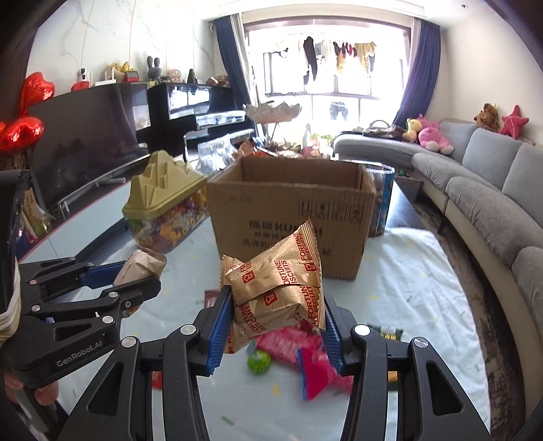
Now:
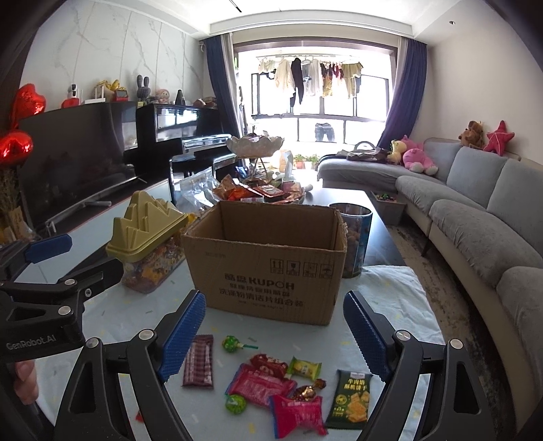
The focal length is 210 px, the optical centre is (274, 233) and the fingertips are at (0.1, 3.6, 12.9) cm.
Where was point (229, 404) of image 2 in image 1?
[252, 360]
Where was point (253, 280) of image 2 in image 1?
[279, 226]
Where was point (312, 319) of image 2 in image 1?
[339, 271]
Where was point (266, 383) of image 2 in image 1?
[293, 337]
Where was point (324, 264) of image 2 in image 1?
[354, 205]
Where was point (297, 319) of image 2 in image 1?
[324, 271]
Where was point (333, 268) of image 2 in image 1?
[362, 211]
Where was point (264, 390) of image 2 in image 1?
[291, 344]
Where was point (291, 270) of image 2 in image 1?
[320, 212]
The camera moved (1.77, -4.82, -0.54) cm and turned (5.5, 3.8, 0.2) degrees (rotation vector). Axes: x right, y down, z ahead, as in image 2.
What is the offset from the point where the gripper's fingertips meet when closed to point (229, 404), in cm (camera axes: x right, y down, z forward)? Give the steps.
Match in image 1: (252, 360)
Lens distortion: too large to triangulate
Depth by eye ≈ 18.0 cm
Right of the camera ≈ -5.2 cm
Down from the camera ≈ 19.9 cm
Offset = (right, down, depth) − fingertips = (-5.2, 19.9, 18.0) − (0.1, 3.6, 12.9) = (-5.3, 16.3, 5.1) cm
Between the fingers? no
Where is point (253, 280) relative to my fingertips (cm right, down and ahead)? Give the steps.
Match in image 1: (279, 226)
Lens distortion: small
Without the rotation = (279, 226) rotated by (-5.5, -3.8, -0.2) degrees = (265, 246)
Parallax in y = 246 − 280 = -34 px
Pixels from centre = 246 − 233 = 13 px
Depth = (focal length × move down − pixels from centre × move ahead) ÷ parallax = (210 × (-4.82) − 13 × (-0.54)) ÷ (-34) = (-1012.2 − (-7.02)) ÷ (-34) = -1005.18 ÷ (-34) = 29.6 cm
Right of the camera = (x − centre x) × depth ÷ focal length = (253 − 274) × 29.6 ÷ 210 = -3.0 cm
Down from the camera = (y − centre y) × depth ÷ focal length = (280 − 233) × 29.6 ÷ 210 = 6.6 cm
Offset = (right, down, depth) − fingertips = (-3.0, 6.6, 29.6) − (0.1, 3.6, 12.9) = (-3.1, 3.0, 16.7) cm
Between the fingers? no
